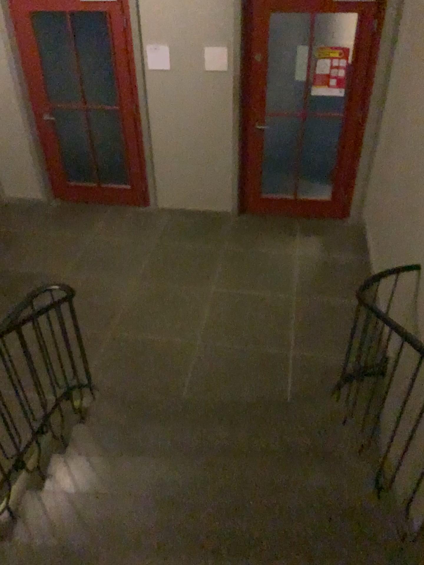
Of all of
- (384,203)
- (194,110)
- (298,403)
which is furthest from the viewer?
(194,110)

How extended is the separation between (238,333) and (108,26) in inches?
121

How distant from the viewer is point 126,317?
3932 mm

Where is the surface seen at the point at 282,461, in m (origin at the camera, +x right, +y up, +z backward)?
(0.37, -0.95, -2.44)

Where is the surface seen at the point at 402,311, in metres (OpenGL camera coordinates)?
(1.27, -0.23, -3.16)

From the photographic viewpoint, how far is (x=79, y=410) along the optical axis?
2.78m

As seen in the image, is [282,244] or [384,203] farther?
[282,244]

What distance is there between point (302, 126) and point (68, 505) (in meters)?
3.88

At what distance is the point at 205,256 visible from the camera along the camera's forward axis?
4633mm

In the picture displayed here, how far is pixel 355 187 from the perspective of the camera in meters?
4.83

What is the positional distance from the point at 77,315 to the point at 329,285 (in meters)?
2.20

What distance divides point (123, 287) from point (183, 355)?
1012mm

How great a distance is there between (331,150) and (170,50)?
5.93 ft

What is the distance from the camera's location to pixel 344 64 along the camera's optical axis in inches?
167

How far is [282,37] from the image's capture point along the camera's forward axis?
423 cm

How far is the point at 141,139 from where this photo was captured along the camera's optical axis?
4.92 m

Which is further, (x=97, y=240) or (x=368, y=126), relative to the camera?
(x=97, y=240)

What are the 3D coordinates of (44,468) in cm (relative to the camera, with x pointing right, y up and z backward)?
(-82, -94, -233)

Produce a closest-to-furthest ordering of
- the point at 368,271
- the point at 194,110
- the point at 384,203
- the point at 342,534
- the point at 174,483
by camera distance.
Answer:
the point at 342,534
the point at 174,483
the point at 384,203
the point at 368,271
the point at 194,110

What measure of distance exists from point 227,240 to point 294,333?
143 cm

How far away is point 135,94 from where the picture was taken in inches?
185

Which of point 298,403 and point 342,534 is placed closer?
point 342,534

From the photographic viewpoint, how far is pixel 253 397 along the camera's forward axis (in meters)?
3.15
